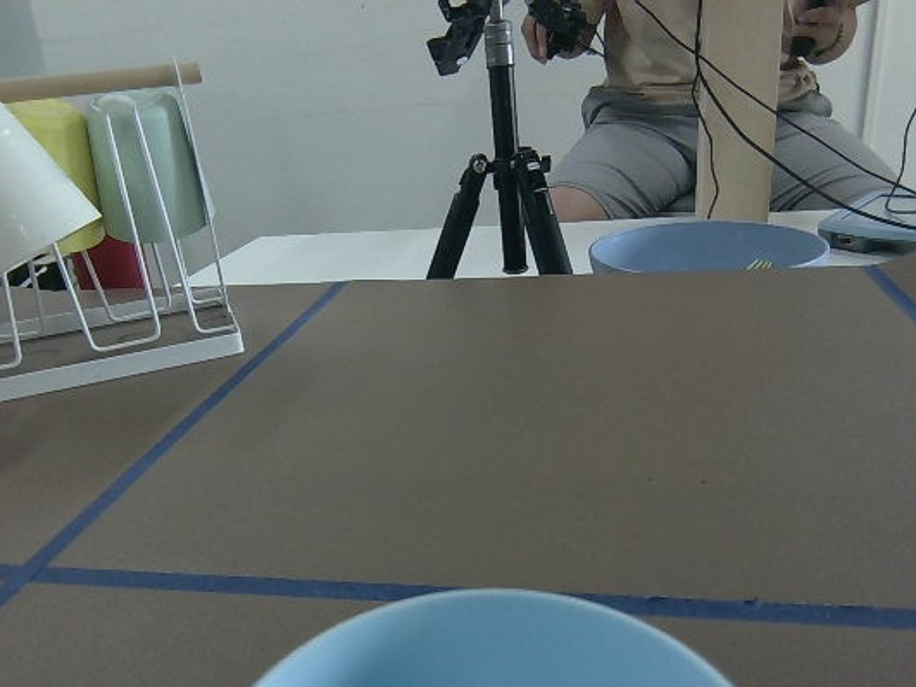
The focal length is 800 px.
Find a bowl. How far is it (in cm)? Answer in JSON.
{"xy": [708, 242], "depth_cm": 76.9}
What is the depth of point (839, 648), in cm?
23.9
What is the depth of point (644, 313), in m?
0.529
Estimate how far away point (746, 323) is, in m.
0.495
